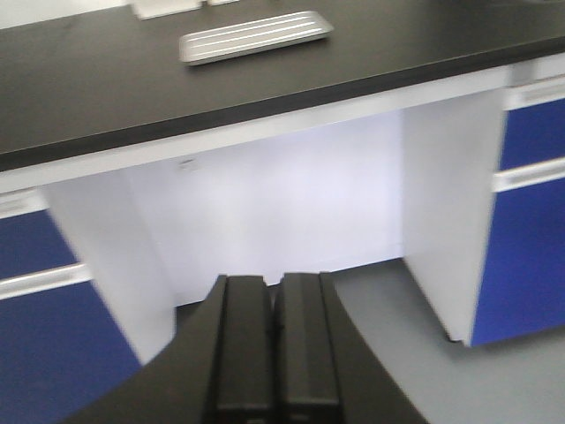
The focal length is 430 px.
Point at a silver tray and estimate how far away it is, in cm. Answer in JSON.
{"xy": [208, 46], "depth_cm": 69.2}
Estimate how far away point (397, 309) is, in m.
1.143
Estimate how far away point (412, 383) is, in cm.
97.8
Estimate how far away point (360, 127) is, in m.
1.016
